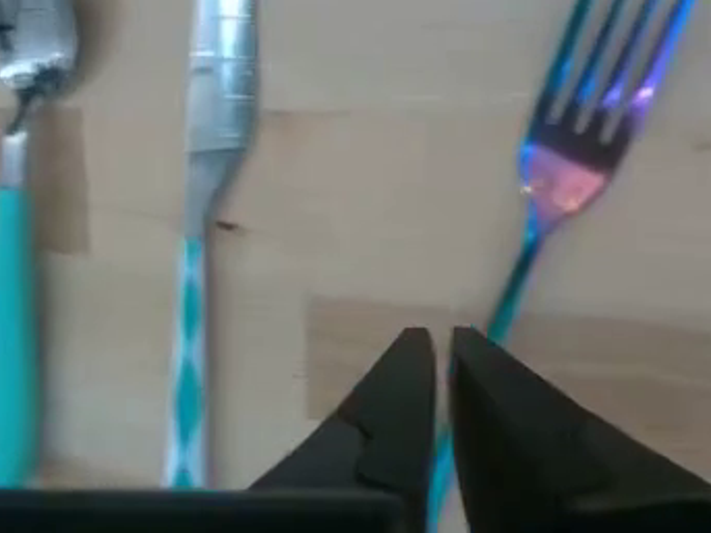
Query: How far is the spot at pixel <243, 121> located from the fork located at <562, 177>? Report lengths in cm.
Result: 8.8
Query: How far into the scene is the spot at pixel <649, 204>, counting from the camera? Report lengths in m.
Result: 0.160
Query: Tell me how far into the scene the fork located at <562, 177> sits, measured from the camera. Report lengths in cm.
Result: 16.5
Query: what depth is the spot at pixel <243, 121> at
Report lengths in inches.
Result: 7.4
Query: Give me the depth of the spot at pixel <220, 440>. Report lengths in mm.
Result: 216
